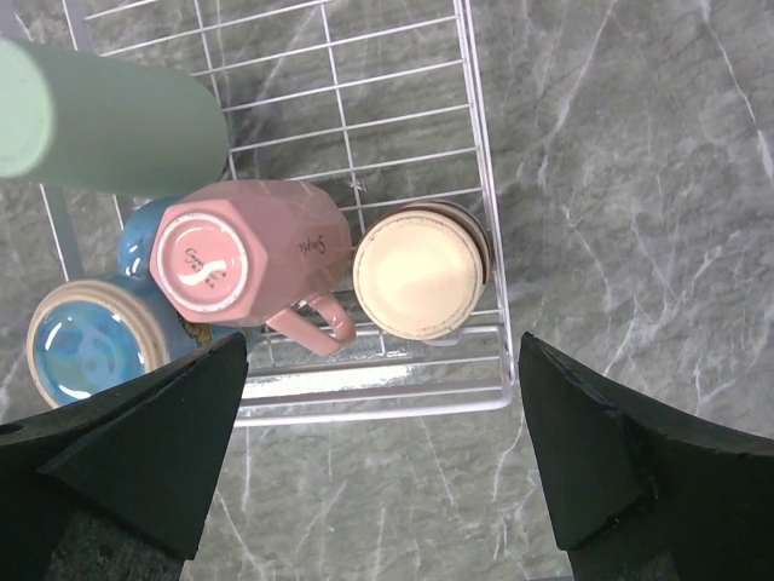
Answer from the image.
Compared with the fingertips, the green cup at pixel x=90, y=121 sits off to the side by 14 cm to the left.
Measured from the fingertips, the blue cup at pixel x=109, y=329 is 16 cm away.
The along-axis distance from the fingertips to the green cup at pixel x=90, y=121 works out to 12 cm.
